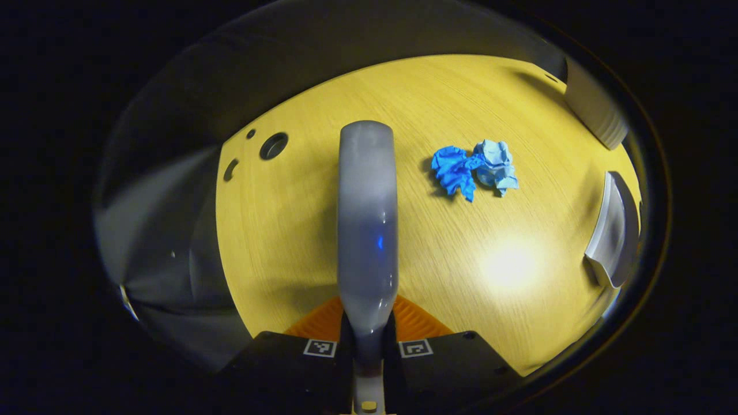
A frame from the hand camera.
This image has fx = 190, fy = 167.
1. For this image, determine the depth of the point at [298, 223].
16.9 cm
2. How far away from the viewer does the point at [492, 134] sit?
14.6 cm
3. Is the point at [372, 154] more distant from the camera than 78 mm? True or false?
true
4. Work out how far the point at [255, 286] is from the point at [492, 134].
32.1 cm
